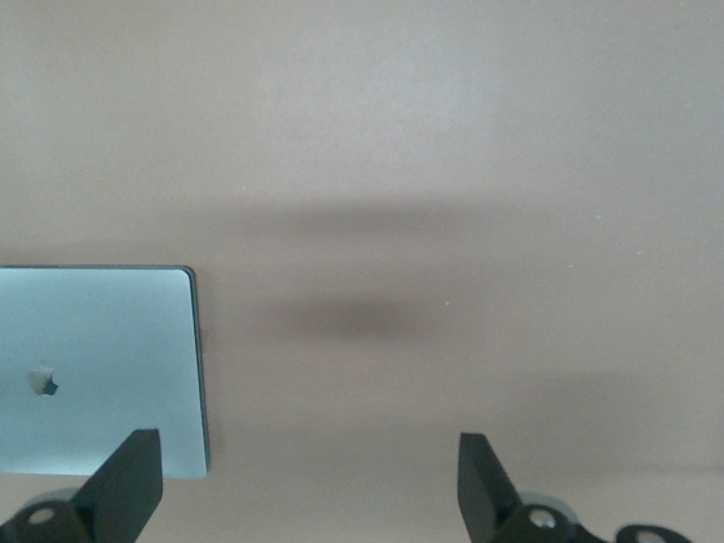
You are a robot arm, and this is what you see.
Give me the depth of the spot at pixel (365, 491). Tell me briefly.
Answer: The camera is 502 millimeters from the spot at pixel (365, 491).
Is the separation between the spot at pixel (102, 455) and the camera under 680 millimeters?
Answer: yes
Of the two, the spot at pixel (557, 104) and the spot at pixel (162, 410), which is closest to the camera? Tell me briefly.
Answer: The spot at pixel (557, 104) is closer to the camera.
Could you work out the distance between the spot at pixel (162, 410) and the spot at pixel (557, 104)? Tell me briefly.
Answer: About 443 millimeters apart.
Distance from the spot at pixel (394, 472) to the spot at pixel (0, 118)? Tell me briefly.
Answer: Somewhere around 482 millimeters.
